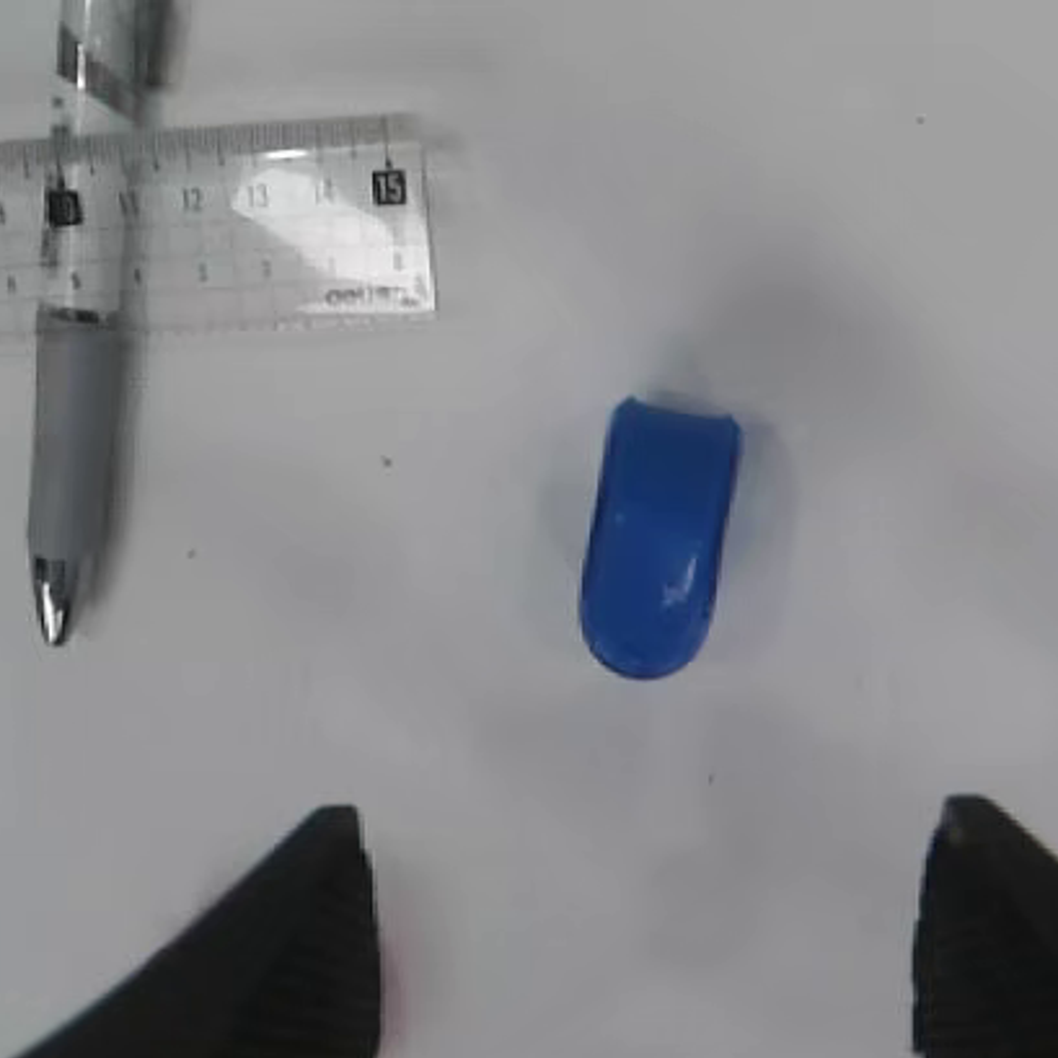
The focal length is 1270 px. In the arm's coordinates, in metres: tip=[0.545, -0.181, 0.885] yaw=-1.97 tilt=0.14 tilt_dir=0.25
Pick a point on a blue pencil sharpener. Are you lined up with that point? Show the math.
Blue pencil sharpener: at (660, 541)
Going straight down, the gripper lands at: (667, 624)
Error right in the picture: about -0.001 m
Error up in the picture: about 0.010 m
Picture right, in the arm's axes = (cos(yaw), sin(yaw)) = (cos(-1.97), sin(-1.97)) = (-0.389, -0.921)
Picture up, in the arm's axes = (-sin(yaw), cos(yaw)) = (0.921, -0.389)
Move = error right * picture right + error up * picture up = -0.001 * (-0.389, -0.921) + 0.010 * (0.921, -0.389) = (0.010, -0.003) m
Target = tip + move = (0.545, -0.181) + (0.010, -0.003) = (0.555, -0.184) m
Distance to move = sqrt(0.010^2 + (-0.003)^2) = 0.010 m
Lined up (within 0.02 m)? 0.010 < 0.02, so yes
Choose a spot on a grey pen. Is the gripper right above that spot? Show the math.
Grey pen: at (81, 389)
Going straight down, the gripper lands at: (667, 624)
Error right in the picture: about -0.094 m
Error up in the picture: about 0.025 m
Picture right, in the arm's axes = (cos(yaw), sin(yaw)) = (cos(-1.97), sin(-1.97)) = (-0.389, -0.921)
Picture up, in the arm's axes = (-sin(yaw), cos(yaw)) = (0.921, -0.389)
Move = error right * picture right + error up * picture up = -0.094 * (-0.389, -0.921) + 0.025 * (0.921, -0.389) = (0.060, 0.077) m
Target = tip + move = (0.545, -0.181) + (0.060, 0.077) = (0.605, -0.104) m
Distance to move = sqrt(0.060^2 + 0.077^2) = 0.098 m
Lined up (within 0.02 m)? 0.098 >= 0.02, so no
